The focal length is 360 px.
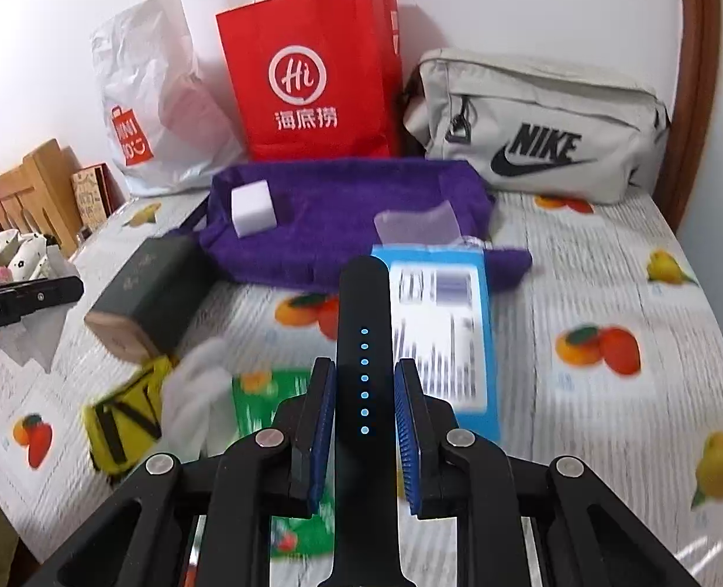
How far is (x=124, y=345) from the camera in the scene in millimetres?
273

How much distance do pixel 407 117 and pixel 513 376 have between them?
0.37 metres

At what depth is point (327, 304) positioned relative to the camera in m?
0.33

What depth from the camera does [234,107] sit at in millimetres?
546

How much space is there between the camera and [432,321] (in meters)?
0.23

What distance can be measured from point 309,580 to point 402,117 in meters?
0.55

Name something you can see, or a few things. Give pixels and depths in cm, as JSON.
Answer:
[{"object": "black rubber watch strap", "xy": [365, 406], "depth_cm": 11.1}]

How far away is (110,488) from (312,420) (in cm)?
25.9

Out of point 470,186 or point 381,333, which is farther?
point 470,186

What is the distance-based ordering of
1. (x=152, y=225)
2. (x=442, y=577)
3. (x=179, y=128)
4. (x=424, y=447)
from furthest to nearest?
(x=152, y=225)
(x=179, y=128)
(x=442, y=577)
(x=424, y=447)

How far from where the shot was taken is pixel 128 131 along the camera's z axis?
1.399ft

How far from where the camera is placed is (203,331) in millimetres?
320

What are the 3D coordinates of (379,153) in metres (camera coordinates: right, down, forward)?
(0.024, -0.192, 0.469)

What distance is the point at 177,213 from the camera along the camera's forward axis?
49.2 centimetres

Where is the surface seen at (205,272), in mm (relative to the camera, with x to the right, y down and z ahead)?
(-159, -20, 343)

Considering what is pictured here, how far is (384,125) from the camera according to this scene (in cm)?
44.1

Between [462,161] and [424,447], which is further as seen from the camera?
[462,161]

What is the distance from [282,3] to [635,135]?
48.7cm
